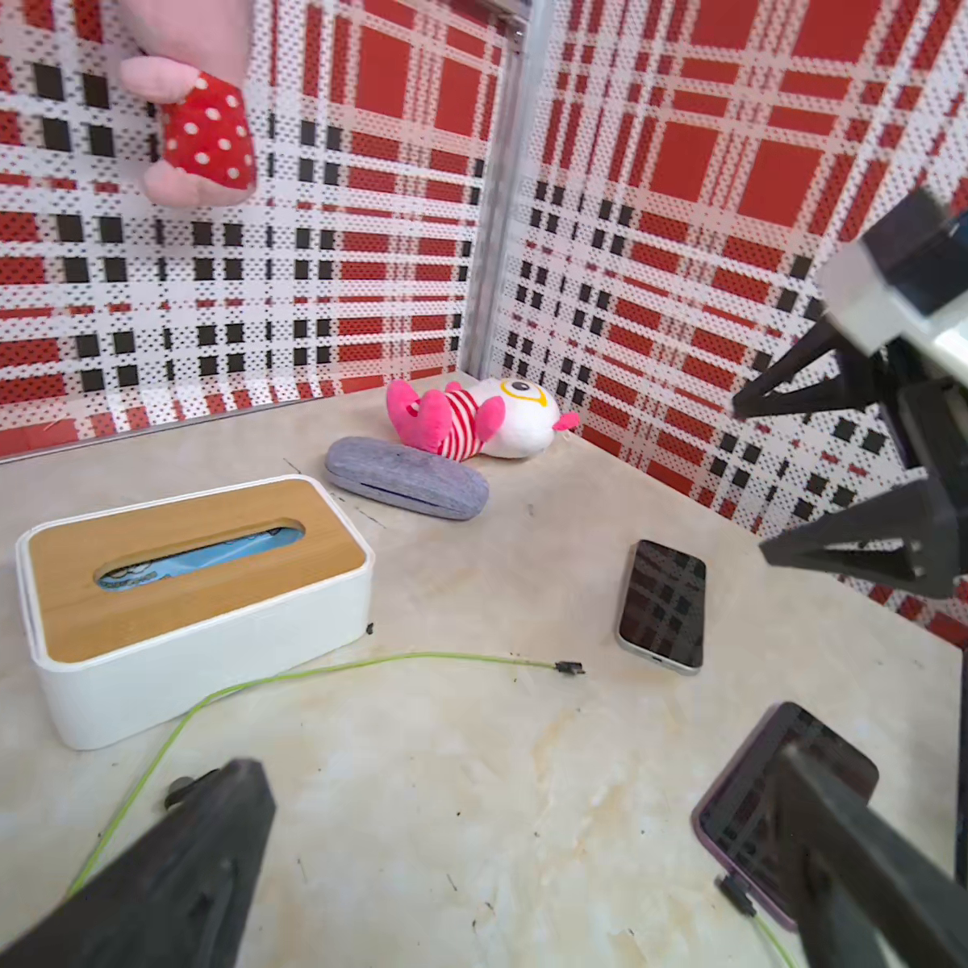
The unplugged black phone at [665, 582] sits four hundred thirty-six millimetres from the gripper's fingertips.
